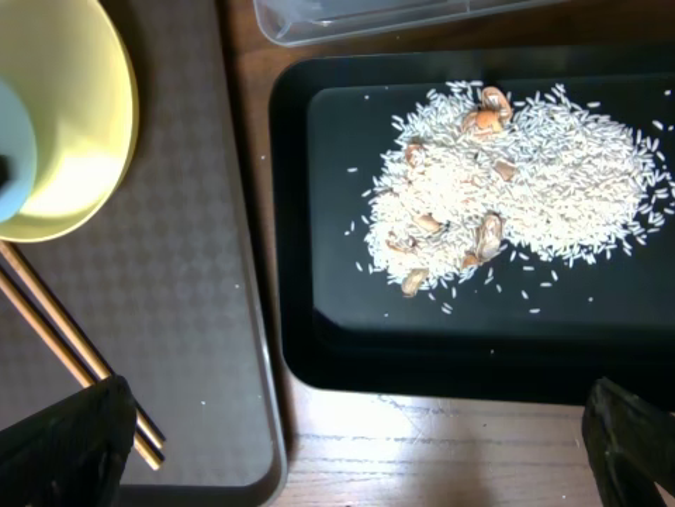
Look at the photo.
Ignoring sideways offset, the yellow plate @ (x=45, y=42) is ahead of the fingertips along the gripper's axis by 25.2 cm.
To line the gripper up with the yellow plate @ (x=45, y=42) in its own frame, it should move 20.3 cm left and 7.2 cm up.
